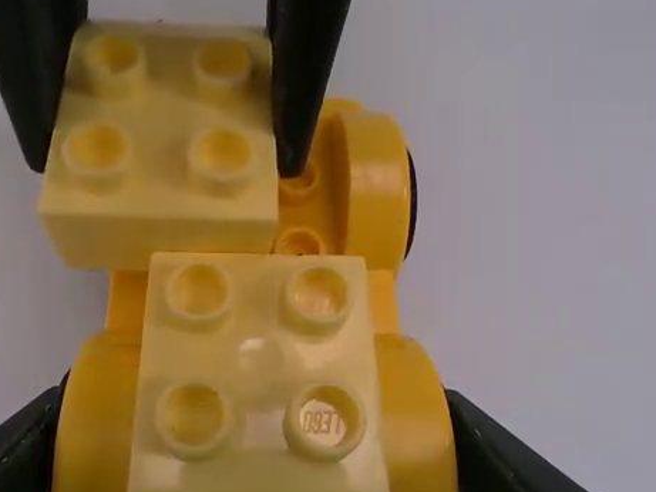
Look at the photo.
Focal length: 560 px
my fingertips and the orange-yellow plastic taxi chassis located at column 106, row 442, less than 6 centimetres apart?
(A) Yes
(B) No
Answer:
A
